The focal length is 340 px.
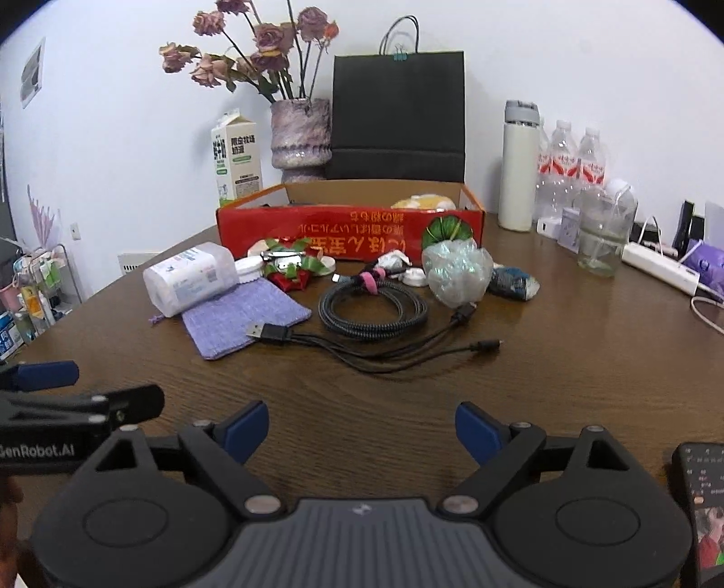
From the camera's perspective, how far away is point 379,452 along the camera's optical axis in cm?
16.6

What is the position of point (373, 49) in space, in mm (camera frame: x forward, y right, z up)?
(522, 18, 572)

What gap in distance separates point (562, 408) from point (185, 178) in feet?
3.331

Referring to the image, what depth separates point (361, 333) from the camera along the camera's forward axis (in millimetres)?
246

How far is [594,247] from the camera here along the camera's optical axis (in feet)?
1.172

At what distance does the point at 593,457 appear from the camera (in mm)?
73

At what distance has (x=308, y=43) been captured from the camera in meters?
0.445

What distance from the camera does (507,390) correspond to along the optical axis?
201 mm

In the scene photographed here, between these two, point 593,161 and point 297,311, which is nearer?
point 297,311

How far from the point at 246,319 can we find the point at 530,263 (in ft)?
1.123

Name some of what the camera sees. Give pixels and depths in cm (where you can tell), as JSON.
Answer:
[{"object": "crumpled plastic ball", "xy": [457, 269], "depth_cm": 26.9}, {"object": "purple cloth pouch", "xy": [240, 319], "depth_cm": 28.0}, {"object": "coiled black cable", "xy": [371, 312]}, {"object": "clear plastic tub", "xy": [190, 276]}, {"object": "phone", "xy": [704, 507]}, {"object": "yellow plush toy", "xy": [423, 201]}]

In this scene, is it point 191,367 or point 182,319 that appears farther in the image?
point 182,319

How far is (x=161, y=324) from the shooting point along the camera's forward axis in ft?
0.934

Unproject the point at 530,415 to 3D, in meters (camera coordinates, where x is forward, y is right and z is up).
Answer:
(0.181, 0.100, -0.054)

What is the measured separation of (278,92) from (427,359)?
63.8 cm

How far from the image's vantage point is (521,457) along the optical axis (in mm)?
72

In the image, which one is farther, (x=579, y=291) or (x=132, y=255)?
(x=132, y=255)

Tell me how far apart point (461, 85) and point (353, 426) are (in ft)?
1.823
